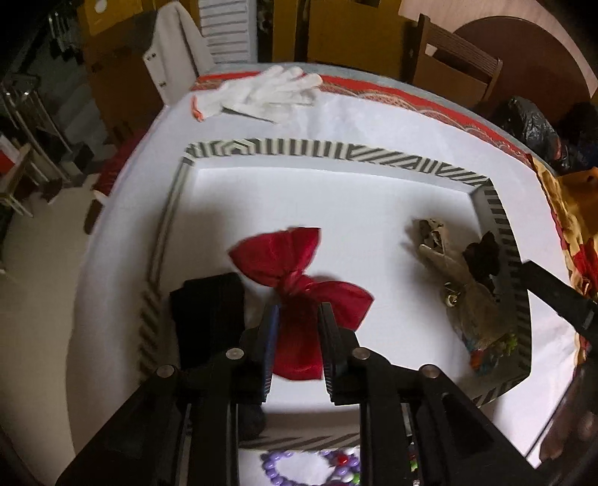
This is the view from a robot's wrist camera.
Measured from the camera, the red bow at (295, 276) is 15.3 cm away.
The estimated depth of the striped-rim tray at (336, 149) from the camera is 18.8 cm.
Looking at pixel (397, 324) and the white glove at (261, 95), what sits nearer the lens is pixel (397, 324).
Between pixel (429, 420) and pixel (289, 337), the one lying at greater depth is pixel (289, 337).
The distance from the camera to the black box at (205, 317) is 12.9 cm.
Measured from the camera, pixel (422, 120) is 28.3 cm away.
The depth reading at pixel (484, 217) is 20.5 cm.
